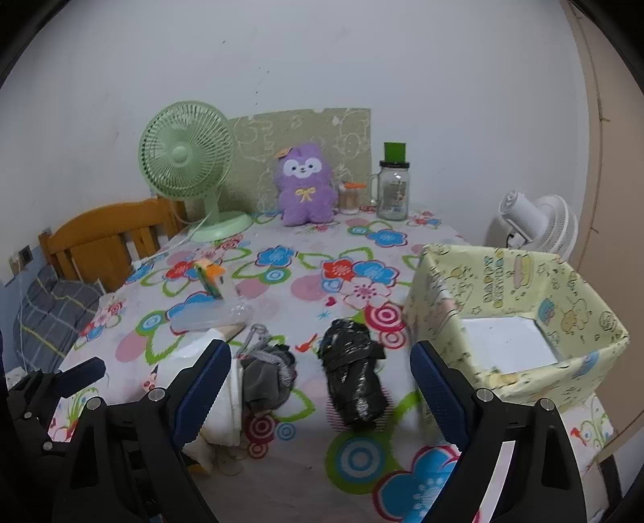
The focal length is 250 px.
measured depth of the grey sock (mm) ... 187
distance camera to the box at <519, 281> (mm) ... 213
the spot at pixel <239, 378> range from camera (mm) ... 172
